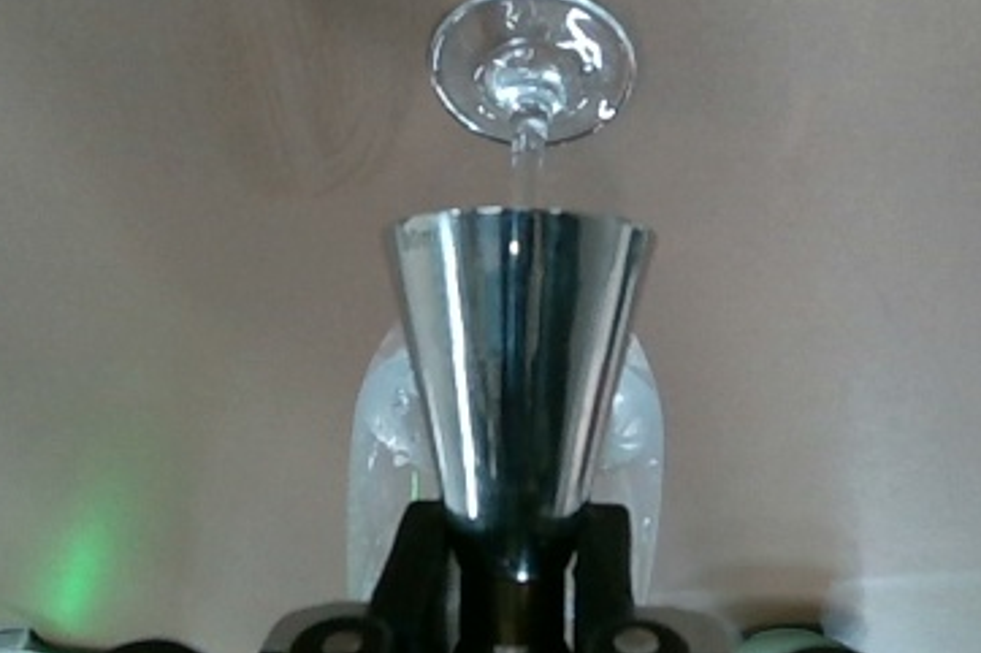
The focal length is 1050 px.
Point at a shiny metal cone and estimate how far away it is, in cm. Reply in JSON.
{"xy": [513, 293], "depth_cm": 14.1}
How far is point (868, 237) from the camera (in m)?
0.421
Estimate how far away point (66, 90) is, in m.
0.368
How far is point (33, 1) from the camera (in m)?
0.339
